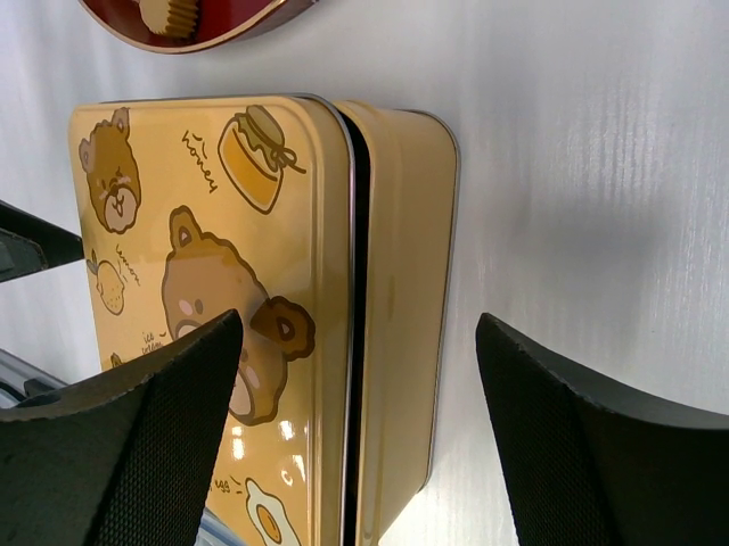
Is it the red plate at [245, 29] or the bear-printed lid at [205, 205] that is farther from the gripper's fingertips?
The red plate.
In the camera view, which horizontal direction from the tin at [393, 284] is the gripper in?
Left.
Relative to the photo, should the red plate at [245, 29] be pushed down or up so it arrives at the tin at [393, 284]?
Down.
